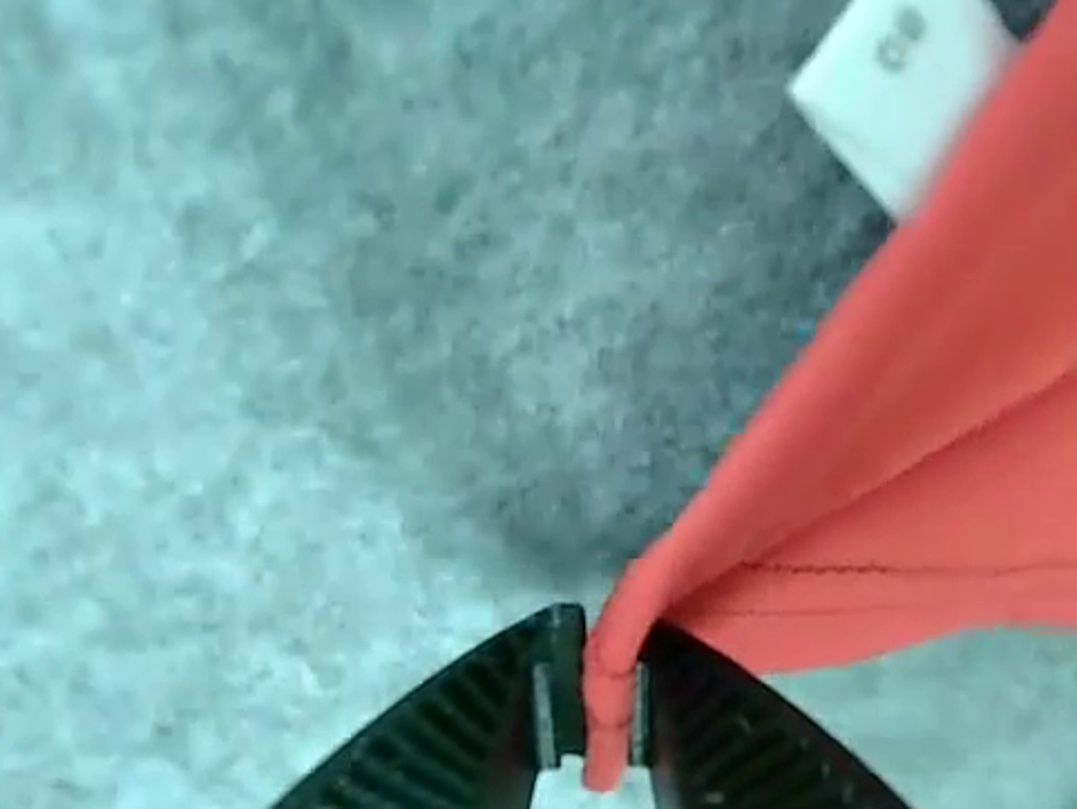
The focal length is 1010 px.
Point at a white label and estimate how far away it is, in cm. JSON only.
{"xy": [908, 61], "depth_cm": 9.7}
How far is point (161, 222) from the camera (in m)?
0.10
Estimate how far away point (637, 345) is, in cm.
11.4
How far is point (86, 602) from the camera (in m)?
0.12
